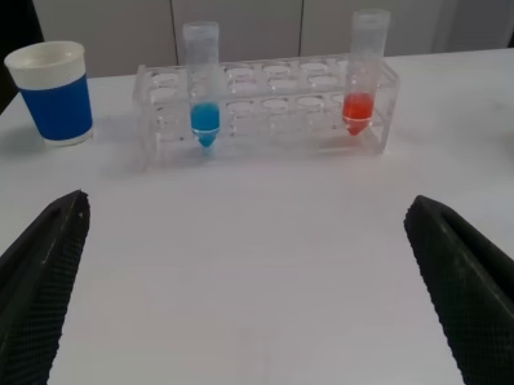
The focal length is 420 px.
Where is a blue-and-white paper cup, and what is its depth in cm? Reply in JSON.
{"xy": [62, 62], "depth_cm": 39.7}
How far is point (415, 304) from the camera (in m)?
0.271
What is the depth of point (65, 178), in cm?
41.0
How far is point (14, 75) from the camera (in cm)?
40.8
